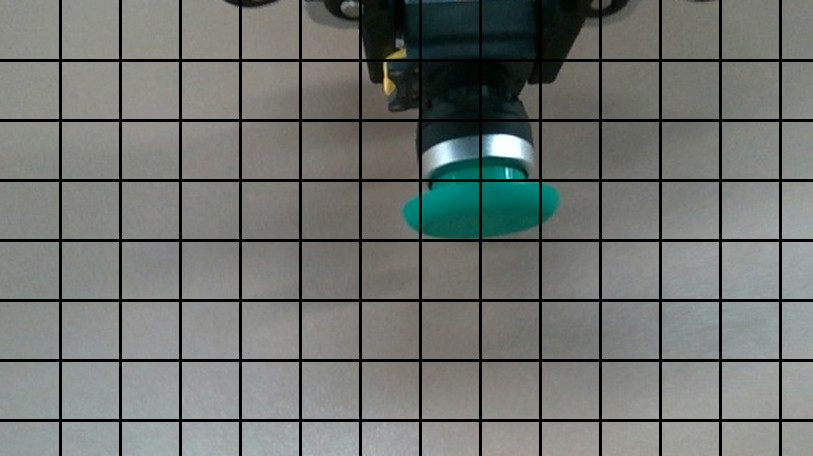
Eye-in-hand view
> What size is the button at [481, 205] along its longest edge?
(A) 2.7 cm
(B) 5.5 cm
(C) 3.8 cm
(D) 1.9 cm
C
